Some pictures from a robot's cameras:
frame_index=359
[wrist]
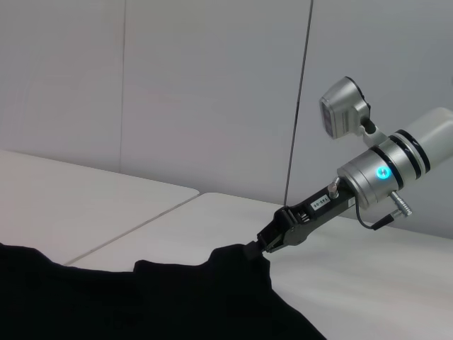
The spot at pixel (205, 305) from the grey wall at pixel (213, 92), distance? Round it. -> 52 centimeters
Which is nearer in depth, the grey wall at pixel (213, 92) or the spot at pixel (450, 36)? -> The spot at pixel (450, 36)
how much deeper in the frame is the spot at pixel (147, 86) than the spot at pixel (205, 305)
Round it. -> 48 centimeters
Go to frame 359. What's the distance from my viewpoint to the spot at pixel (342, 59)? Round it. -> 78 centimeters
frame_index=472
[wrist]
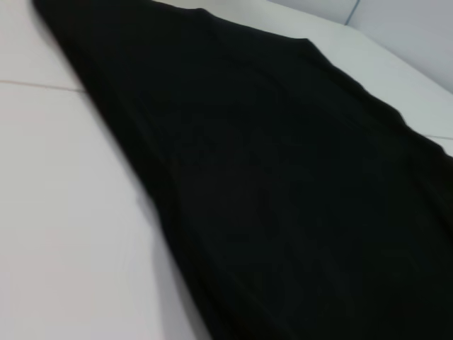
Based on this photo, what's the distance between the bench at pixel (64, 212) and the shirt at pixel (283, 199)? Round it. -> 18 centimeters
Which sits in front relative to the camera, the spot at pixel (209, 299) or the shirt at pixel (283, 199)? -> The spot at pixel (209, 299)
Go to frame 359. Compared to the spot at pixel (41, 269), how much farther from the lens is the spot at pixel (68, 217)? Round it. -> 18 centimeters
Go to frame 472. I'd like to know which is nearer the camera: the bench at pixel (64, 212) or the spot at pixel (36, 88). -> The bench at pixel (64, 212)
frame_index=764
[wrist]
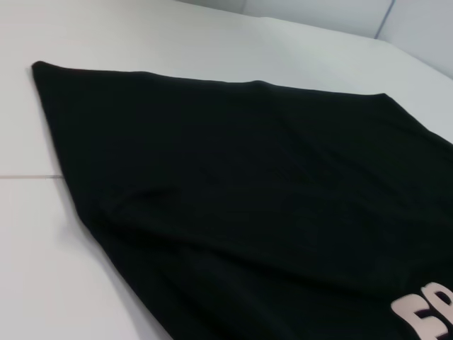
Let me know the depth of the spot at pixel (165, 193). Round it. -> 33 centimeters
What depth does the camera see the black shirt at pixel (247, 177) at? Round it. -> 38 centimeters
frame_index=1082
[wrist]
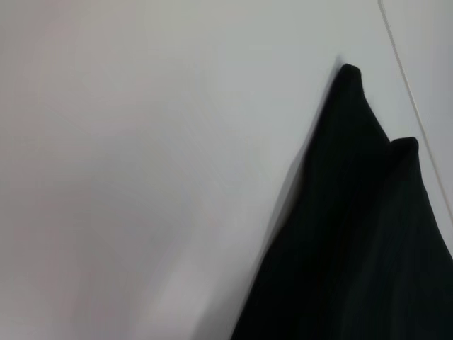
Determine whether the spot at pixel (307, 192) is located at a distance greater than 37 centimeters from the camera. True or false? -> False
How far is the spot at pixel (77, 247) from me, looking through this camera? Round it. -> 14 centimeters
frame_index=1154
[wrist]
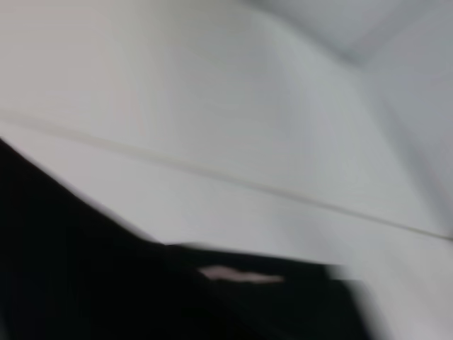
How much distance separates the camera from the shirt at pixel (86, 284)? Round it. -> 33 centimeters
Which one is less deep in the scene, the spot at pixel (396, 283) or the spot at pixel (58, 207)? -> The spot at pixel (58, 207)
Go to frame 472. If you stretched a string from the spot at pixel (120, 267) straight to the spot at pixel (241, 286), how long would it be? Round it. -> 7 centimeters
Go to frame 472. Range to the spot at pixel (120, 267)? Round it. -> 25 centimeters
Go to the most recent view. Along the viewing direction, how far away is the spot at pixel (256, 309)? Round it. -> 45 centimeters
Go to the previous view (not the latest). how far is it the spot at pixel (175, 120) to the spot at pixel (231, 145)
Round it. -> 4 centimeters
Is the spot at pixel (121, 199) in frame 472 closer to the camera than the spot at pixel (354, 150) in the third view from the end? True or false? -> True
